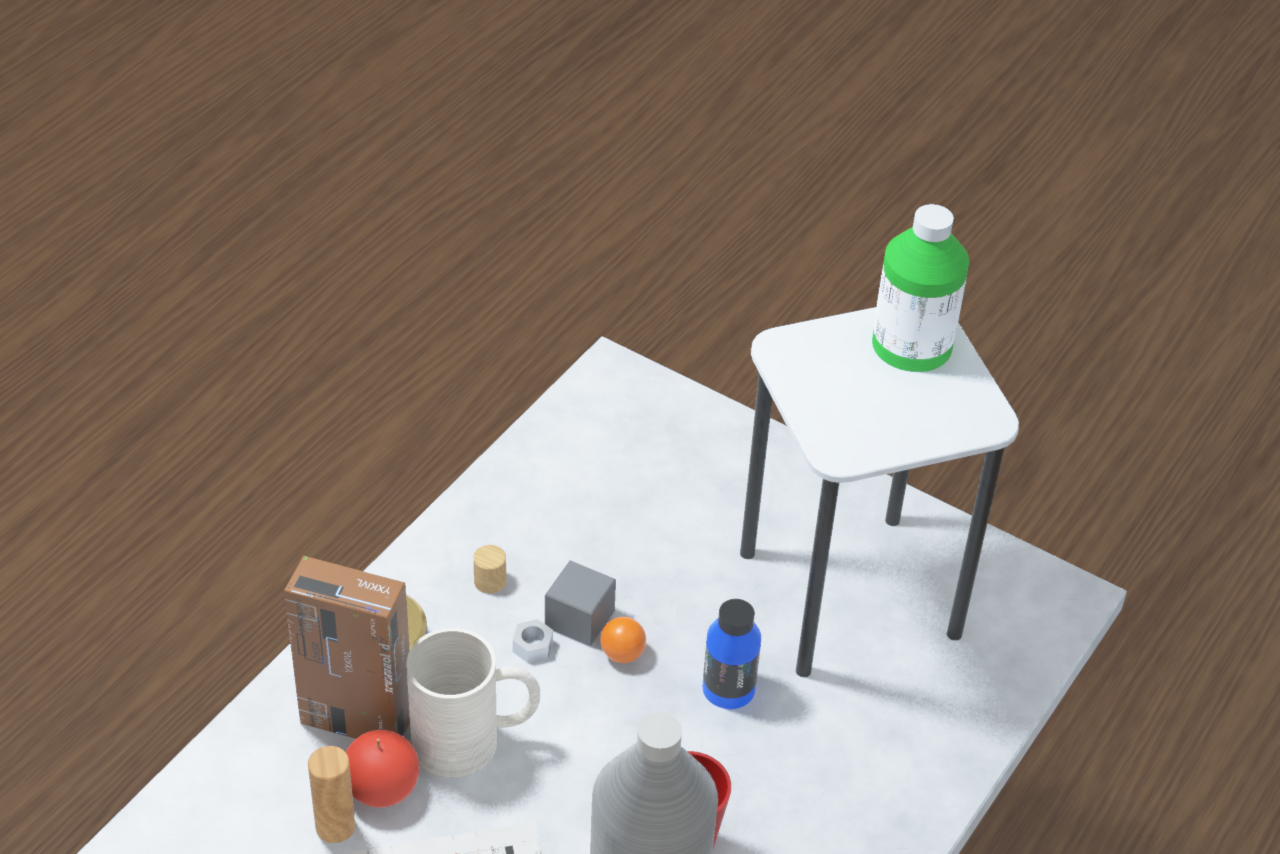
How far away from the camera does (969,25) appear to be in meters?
3.679

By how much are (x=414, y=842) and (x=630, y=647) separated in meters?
0.253

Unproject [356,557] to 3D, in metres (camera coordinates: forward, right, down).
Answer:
(2.801, -0.364, 0.168)

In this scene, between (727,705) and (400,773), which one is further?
(727,705)

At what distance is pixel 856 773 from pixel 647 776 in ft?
1.300

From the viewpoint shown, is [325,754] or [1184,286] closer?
[325,754]

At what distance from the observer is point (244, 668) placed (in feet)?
8.757

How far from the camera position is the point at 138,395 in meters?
2.991

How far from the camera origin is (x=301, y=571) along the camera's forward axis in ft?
5.675

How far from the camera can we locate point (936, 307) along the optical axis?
1.736 metres

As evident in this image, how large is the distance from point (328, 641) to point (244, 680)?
950mm

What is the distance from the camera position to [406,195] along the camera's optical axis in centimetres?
331.2

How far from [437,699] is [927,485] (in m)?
1.321

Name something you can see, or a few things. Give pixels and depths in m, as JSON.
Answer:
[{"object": "nut", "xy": [532, 649], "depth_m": 1.884}, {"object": "cylinder", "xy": [489, 569], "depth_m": 1.923}]

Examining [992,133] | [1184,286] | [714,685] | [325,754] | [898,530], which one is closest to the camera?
[325,754]

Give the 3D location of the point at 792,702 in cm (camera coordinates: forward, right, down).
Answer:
(187.5, 13.1, 23.7)

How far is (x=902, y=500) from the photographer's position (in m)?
2.000

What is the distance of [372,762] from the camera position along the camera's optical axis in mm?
1747
